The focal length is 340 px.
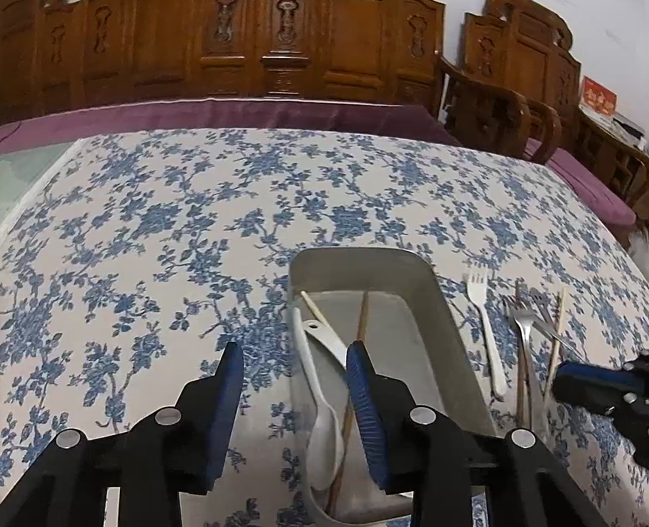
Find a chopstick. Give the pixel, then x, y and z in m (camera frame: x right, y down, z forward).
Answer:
(556,332), at (0.263, 0.076, 0.317)

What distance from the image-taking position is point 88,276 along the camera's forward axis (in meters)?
0.289

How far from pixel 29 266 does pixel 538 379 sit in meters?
0.550

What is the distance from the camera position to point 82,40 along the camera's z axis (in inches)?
33.54

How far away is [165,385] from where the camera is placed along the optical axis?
0.228 meters

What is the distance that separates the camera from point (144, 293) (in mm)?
286

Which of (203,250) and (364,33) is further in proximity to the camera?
(364,33)

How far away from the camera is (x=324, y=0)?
958mm

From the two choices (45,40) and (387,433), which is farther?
(45,40)

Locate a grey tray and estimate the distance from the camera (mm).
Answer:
(441, 309), 264 mm

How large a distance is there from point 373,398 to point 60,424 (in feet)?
0.804

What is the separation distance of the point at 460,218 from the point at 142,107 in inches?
40.91

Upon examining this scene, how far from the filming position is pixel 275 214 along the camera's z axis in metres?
0.399

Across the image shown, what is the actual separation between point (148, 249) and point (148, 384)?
0.524 ft

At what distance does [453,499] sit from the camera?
53 mm

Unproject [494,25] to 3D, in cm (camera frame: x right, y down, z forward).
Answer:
(72.7, -97.4, 103.9)

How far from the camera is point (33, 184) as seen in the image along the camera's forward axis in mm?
394

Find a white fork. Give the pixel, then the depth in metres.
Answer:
(483, 326), 0.308 metres

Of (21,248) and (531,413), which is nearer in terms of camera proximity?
(531,413)

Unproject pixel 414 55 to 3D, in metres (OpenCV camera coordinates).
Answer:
(0.353, -0.777, 1.089)
